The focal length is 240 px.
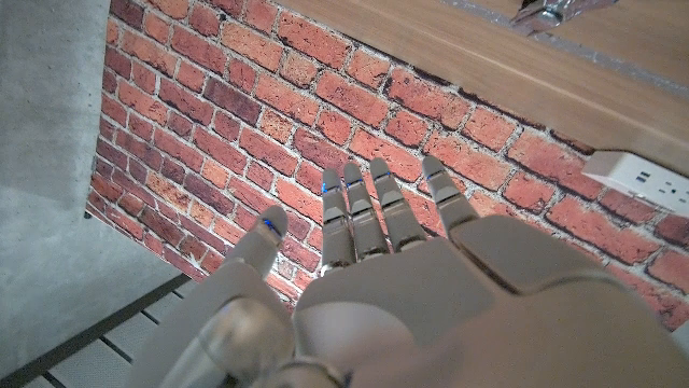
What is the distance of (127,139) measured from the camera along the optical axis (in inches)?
30.68

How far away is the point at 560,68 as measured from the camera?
0.902 feet

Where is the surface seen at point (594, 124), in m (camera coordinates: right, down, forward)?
(0.389, -0.106, 0.364)

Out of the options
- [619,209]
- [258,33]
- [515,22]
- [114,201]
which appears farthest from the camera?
[114,201]

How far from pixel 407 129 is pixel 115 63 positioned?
88.6cm

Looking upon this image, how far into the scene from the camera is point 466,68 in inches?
15.56

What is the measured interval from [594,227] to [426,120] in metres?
0.391

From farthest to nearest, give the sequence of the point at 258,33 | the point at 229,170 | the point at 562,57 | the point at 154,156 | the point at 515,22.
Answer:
the point at 154,156 → the point at 229,170 → the point at 258,33 → the point at 562,57 → the point at 515,22

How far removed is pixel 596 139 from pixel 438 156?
25.4 cm

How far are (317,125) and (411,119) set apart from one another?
0.224 metres

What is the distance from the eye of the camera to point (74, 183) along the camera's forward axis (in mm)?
849

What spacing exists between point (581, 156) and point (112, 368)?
197.2 cm

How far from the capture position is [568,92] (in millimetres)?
314

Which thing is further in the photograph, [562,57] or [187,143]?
[187,143]

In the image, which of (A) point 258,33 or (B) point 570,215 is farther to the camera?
(A) point 258,33

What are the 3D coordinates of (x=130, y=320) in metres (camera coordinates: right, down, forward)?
(-1.193, 0.631, 1.370)

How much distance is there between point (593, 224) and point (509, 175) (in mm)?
182

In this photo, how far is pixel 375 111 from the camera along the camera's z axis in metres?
0.550

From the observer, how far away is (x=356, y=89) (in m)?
0.552

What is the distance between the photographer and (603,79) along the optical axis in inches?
10.06

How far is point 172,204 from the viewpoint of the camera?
783 mm

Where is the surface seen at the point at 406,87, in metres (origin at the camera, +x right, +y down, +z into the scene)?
(0.147, -0.227, 0.525)

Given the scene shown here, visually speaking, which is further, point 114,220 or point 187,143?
point 114,220
